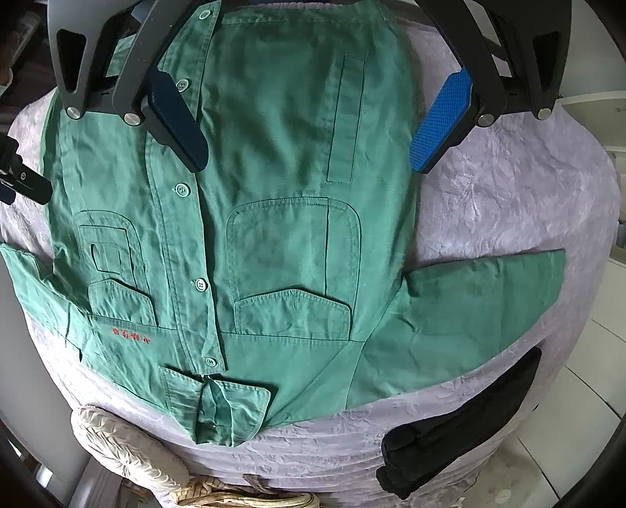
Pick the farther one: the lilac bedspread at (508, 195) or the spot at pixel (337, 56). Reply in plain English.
The lilac bedspread at (508, 195), I'd say.
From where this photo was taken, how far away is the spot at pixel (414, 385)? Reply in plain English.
Around 28.9 cm.
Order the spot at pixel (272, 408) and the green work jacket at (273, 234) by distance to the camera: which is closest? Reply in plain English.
the green work jacket at (273, 234)
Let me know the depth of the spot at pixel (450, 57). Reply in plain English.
That's 18.8 cm.
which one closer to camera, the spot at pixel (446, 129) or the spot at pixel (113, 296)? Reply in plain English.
The spot at pixel (446, 129).
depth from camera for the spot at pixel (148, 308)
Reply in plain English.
The depth is 23.0 cm.
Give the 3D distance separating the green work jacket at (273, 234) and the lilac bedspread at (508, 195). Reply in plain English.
roughly 30.0 cm
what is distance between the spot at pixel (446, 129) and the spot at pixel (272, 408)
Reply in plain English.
approx 35.9 cm
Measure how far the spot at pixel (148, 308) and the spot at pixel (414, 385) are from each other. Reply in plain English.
Estimated: 37.4 cm.
